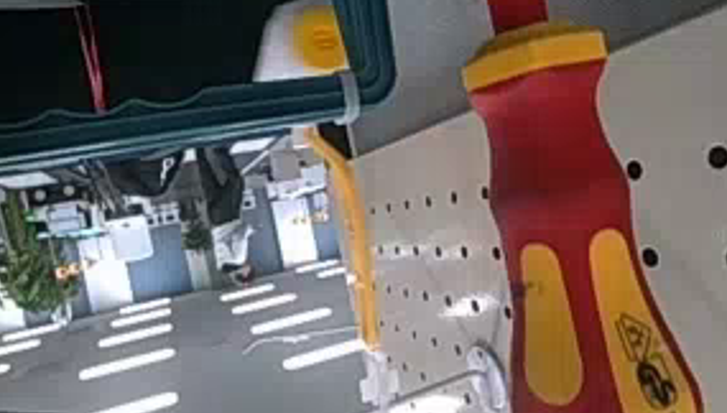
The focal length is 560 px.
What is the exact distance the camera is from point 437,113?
338 mm

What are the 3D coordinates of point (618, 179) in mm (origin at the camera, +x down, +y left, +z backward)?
(-4, -41, -89)

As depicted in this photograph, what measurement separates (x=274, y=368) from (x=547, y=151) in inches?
172.18

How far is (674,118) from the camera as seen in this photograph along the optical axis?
6.39 inches

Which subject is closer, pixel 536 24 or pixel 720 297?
pixel 536 24

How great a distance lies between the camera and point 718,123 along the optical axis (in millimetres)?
151

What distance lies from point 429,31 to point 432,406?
0.788ft

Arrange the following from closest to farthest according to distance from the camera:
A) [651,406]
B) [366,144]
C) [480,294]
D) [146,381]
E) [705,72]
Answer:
[651,406] < [705,72] < [480,294] < [366,144] < [146,381]

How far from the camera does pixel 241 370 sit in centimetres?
420.8

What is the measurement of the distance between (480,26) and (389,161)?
0.108 m

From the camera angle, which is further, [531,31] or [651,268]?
[651,268]

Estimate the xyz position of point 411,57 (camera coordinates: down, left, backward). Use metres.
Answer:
(-0.096, -0.031, -0.359)

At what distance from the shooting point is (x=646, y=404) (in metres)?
0.084

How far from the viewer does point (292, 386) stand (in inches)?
159.45

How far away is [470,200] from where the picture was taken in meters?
0.274

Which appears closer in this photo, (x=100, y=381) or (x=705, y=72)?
(x=705, y=72)

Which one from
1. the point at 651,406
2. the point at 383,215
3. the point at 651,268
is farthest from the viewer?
the point at 383,215

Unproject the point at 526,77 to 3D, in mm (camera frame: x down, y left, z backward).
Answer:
(-20, -26, -88)

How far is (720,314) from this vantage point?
16.0 cm

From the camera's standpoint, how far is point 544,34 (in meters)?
0.088

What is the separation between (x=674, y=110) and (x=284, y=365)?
14.140 ft

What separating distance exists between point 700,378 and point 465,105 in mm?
179

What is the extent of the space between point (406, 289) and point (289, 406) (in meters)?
3.808
